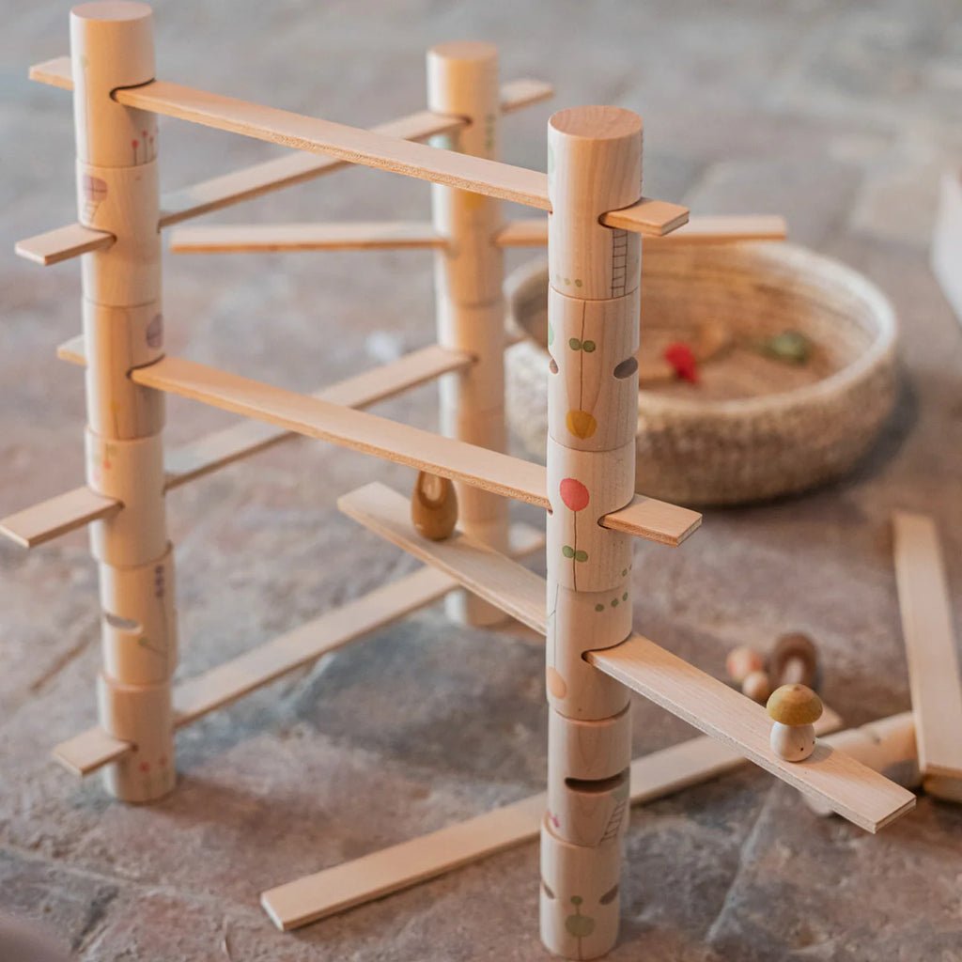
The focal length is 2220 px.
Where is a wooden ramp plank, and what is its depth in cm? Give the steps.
Position in the image: (487, 835)
Opposite edges: (271, 912), (833, 715)
Size in the image = √((833 − 271)² + (912 − 715)²) = 596 px
True size ≈ 30.7 cm
Distance from the camera = focal length × true size / size in the image = 2220 × 30.7 / 596 = 114.4 cm
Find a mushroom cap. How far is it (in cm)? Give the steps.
Position in the image: (795, 705)
Opposite edges: (768, 703), (820, 707)
Size in the image = √((820 − 768)² + (707 − 703)²) = 52 px
True size ≈ 2.2 cm
Distance from the camera = focal length × true size / size in the image = 2220 × 2.2 / 52 = 93.9 cm
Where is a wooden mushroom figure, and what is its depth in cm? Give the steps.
Position in the image: (794, 721)
Opposite edges: (792, 761), (795, 685)
Size in the image = √((795 − 792)² + (761 − 685)²) = 76 px
True size ≈ 3.2 cm
Distance from the camera = focal length × true size / size in the image = 2220 × 3.2 / 76 = 93.5 cm
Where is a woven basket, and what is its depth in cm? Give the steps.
Position in the image: (744, 384)
Opposite edges: (510, 369), (893, 372)
Size in the image = √((893 − 510)² + (372 − 369)²) = 383 px
True size ≈ 25.5 cm
Distance from the camera = focal length × true size / size in the image = 2220 × 25.5 / 383 = 147.8 cm
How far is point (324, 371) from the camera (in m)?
1.61
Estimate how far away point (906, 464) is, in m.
1.50
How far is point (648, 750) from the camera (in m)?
1.22
